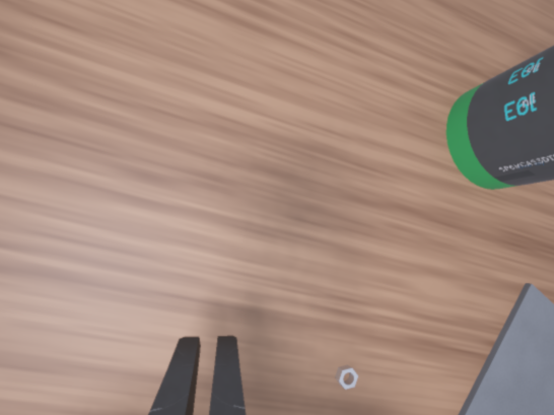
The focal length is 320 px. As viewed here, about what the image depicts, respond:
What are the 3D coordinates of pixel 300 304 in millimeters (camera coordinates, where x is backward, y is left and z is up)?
(-167, -12, -51)

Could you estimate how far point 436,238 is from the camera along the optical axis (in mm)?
196

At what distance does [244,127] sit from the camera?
6.62 inches

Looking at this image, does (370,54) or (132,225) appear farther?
(370,54)

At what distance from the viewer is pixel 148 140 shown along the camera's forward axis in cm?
15.3

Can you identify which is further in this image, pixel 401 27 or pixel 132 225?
pixel 401 27

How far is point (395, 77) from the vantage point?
0.200 metres

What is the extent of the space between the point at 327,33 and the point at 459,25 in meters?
0.096

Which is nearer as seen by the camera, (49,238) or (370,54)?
(49,238)

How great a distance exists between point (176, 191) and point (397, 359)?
15.2 cm

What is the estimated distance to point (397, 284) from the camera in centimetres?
18.5

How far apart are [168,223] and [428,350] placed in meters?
0.163

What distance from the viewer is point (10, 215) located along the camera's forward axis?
0.133 m

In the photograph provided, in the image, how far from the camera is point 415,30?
20.8cm

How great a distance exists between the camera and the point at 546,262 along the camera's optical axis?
220mm

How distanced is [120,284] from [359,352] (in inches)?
5.07

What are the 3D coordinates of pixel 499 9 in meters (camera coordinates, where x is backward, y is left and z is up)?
(-0.232, -0.151, 0.135)

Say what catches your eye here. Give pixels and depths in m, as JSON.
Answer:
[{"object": "tile", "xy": [531, 388], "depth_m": 0.201}, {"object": "nut", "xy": [350, 379], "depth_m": 0.168}]
